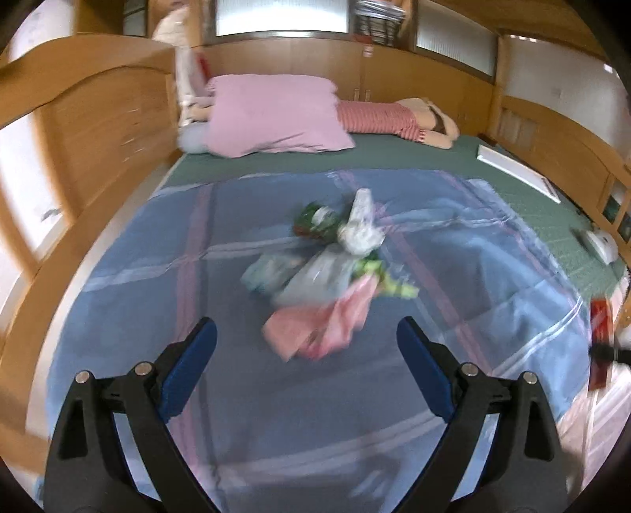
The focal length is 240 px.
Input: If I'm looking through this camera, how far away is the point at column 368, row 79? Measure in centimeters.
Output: 104.8
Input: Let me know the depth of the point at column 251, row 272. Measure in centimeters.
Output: 30.4
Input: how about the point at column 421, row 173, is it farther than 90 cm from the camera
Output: No
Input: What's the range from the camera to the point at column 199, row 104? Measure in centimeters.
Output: 73.8
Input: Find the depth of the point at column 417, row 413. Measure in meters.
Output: 0.192
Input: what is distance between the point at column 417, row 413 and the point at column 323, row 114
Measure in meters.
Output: 0.865
